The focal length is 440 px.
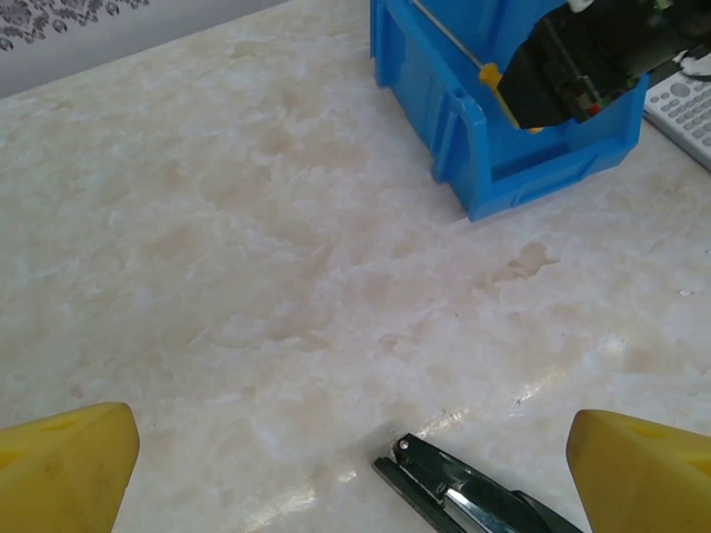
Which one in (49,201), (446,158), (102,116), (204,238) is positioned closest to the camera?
(446,158)

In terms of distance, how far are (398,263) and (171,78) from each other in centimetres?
34.6

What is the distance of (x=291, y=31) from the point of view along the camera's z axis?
0.52m

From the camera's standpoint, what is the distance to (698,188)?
409 mm

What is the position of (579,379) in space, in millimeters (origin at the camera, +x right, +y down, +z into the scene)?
(185, 87, 348)

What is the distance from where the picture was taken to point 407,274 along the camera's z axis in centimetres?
39.1

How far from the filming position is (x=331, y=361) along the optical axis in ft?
1.19

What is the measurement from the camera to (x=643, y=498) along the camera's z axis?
0.07 metres

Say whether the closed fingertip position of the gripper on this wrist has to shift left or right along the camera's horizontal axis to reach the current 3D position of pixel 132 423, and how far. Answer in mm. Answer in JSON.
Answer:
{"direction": "left", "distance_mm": 46}

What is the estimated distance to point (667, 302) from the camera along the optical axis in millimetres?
368

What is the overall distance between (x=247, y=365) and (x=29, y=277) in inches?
9.21

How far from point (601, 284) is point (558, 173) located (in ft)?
0.34

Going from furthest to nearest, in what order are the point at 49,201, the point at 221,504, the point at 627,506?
the point at 49,201 > the point at 221,504 > the point at 627,506

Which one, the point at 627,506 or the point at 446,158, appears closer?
the point at 627,506

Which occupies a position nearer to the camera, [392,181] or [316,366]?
[316,366]

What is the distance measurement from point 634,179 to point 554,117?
179 mm

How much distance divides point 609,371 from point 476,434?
0.397 feet

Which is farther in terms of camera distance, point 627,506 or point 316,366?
point 316,366

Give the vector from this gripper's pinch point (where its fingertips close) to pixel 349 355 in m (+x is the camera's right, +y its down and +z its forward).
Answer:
(0.000, 0.037, 0.271)

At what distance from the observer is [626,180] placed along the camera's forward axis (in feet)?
1.37

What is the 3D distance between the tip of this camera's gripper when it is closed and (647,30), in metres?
0.27

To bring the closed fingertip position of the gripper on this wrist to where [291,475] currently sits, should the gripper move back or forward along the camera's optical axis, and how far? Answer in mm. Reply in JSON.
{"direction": "forward", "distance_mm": 238}

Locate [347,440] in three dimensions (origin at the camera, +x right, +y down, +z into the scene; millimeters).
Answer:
(-1, 132, 339)

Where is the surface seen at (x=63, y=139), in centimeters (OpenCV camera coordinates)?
(-31.2, -14.4, 47.4)

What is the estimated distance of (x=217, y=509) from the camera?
0.33 meters

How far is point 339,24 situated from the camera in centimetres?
52.0
